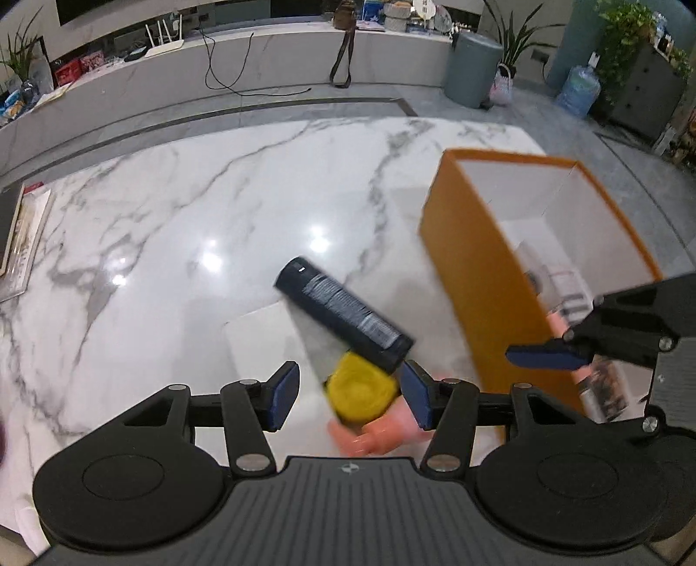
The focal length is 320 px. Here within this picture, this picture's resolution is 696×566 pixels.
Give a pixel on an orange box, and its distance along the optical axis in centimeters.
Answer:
(473, 283), 25.2 centimeters

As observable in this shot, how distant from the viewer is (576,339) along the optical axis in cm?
16.7

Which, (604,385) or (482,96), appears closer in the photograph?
(604,385)

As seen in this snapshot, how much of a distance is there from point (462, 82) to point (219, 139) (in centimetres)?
145.1

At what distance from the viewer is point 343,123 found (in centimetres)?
44.1

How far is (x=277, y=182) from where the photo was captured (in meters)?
0.359

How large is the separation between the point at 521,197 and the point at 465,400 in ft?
1.018

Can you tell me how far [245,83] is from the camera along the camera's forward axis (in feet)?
4.144

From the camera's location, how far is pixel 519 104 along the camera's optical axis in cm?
159.8

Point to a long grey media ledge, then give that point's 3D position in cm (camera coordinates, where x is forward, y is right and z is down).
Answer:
(260, 52), at (114.8, -40.9, -107.6)

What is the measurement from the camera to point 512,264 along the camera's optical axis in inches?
8.06

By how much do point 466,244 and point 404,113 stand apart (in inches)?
50.40

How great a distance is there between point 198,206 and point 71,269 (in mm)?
175

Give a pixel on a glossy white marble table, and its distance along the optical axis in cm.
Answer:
[182, 227], 31.3 cm

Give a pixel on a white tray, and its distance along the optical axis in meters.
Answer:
(260, 343), 0.241 meters

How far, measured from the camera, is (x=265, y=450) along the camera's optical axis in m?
0.065

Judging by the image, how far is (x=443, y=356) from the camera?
261 mm

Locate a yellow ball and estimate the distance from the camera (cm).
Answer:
(358, 392), 23.2 cm

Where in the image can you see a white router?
[162,39]

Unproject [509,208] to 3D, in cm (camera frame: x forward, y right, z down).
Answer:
(33.2, 17.9, -9.3)

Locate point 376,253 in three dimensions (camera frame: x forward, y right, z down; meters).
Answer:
(0.312, 0.024, -0.036)

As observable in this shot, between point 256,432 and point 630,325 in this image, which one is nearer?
point 256,432

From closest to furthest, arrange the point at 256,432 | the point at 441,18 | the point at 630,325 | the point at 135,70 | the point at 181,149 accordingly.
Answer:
1. the point at 256,432
2. the point at 630,325
3. the point at 181,149
4. the point at 135,70
5. the point at 441,18
